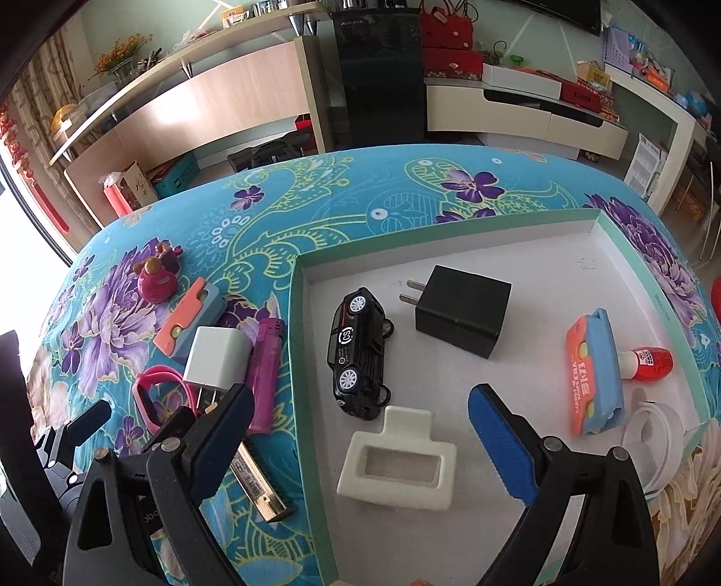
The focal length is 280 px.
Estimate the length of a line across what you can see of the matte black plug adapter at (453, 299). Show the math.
Actual span ≈ 4.4 cm
Endpoints: (442, 340), (462, 271)
Span in pixels = √((462 − 442)² + (340 − 271)²) = 72 px
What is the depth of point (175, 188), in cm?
118.4
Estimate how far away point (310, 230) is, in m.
0.239
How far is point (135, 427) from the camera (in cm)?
15.4
